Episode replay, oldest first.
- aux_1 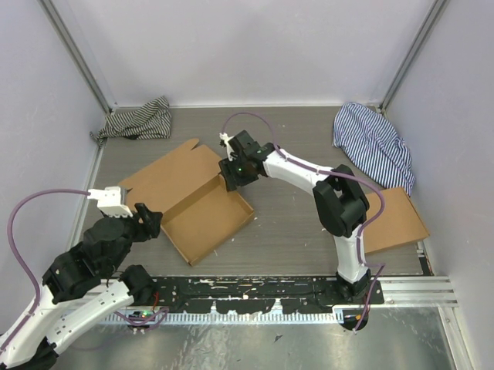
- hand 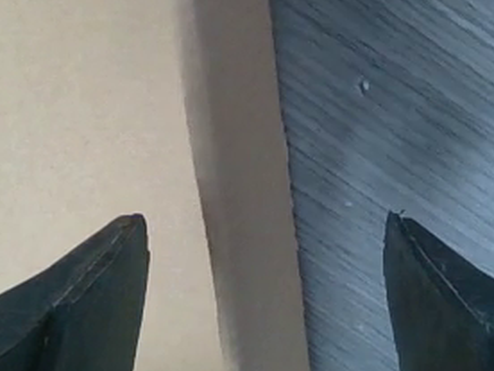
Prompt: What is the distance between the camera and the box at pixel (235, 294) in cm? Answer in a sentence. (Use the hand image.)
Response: Judging by eye, the box at pixel (235, 294) is 15.3 cm from the camera.

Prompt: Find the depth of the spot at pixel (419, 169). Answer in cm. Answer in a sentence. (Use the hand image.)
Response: The camera is separated from the spot at pixel (419, 169) by 19.1 cm.

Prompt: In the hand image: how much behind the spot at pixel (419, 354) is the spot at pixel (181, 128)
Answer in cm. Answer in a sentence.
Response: Depth-wise, the spot at pixel (181, 128) exceeds the spot at pixel (419, 354) by 9.2 cm.

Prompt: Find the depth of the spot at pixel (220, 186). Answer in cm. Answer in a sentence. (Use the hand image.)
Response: The spot at pixel (220, 186) is at a depth of 14.4 cm.

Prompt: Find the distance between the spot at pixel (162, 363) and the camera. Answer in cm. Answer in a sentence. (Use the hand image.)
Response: Seen from the camera, the spot at pixel (162, 363) lies at a depth of 24.0 cm.

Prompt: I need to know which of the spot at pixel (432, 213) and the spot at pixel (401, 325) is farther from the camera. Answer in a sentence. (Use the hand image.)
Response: As for the spot at pixel (432, 213) and the spot at pixel (401, 325), the farther away is the spot at pixel (432, 213).

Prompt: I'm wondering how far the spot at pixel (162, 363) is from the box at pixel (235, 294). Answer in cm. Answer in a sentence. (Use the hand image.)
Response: The distance separating the box at pixel (235, 294) and the spot at pixel (162, 363) is roughly 9.7 cm.

